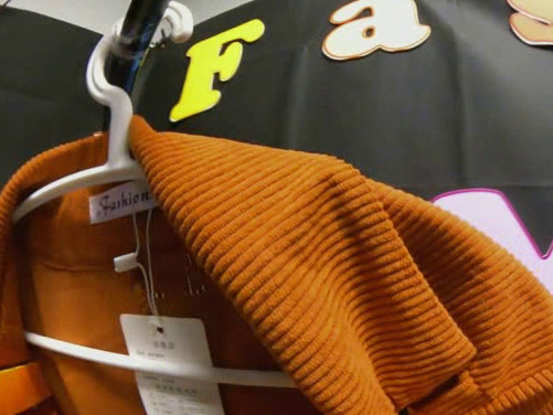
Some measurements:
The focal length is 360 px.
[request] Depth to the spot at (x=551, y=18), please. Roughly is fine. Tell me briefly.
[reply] About 17 inches from the camera.
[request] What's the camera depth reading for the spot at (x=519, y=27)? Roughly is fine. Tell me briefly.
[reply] Roughly 18 inches from the viewpoint.
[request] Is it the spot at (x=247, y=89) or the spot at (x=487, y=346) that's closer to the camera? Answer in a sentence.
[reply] I'd say the spot at (x=487, y=346).
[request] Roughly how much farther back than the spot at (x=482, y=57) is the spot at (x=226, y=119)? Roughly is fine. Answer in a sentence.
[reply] That's about 10 inches.
